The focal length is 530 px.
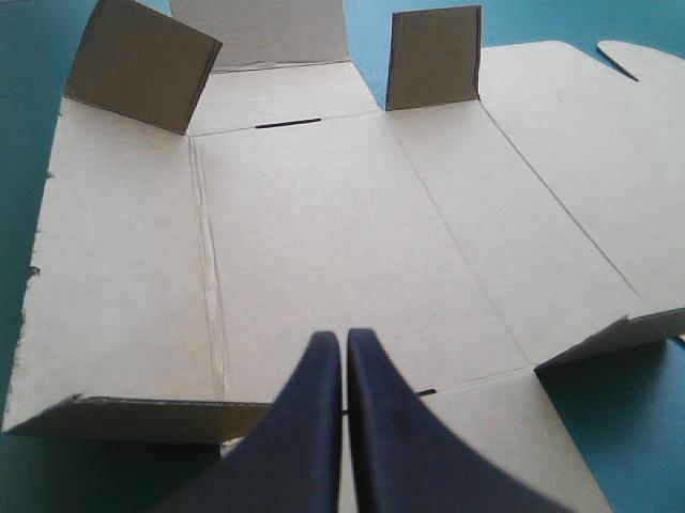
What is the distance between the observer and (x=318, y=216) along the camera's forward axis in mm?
401

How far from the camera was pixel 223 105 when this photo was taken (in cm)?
50.6

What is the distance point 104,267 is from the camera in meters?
0.31

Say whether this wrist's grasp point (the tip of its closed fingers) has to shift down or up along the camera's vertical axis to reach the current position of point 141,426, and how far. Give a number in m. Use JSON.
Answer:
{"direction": "down", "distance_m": 0.060}

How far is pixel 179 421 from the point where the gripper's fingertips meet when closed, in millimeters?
157

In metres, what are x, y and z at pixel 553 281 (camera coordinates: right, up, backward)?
(0.147, -0.035, -0.364)

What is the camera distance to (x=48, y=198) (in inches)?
12.96

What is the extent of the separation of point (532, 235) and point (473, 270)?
62 millimetres

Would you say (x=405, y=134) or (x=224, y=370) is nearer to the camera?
(x=224, y=370)

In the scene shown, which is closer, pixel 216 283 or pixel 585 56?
pixel 216 283

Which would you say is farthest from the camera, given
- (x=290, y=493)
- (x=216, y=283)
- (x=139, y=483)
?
(x=216, y=283)

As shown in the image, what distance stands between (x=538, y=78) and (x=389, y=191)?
0.816ft

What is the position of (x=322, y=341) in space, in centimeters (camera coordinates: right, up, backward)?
(-0.3, -2.3, -10.9)

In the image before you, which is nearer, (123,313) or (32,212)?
(123,313)

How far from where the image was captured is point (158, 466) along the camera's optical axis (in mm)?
270

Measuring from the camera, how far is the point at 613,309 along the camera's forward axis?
348mm

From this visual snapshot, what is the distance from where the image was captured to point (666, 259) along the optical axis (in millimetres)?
382

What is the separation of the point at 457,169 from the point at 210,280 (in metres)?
0.22

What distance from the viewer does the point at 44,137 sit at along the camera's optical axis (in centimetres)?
46.0

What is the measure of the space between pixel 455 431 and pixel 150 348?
171 millimetres

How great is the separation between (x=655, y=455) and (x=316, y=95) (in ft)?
1.30

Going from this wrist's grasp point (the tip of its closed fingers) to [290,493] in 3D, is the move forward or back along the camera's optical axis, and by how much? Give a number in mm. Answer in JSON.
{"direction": "back", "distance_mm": 59}

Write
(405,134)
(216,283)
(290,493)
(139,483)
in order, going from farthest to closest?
(405,134), (216,283), (139,483), (290,493)

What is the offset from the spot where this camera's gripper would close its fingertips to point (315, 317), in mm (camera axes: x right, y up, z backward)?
(-16, -24, -215)

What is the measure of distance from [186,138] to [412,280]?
243 mm

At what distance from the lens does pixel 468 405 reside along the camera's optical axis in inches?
11.70

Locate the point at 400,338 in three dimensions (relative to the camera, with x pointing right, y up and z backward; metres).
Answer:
(0.039, -0.067, -0.327)
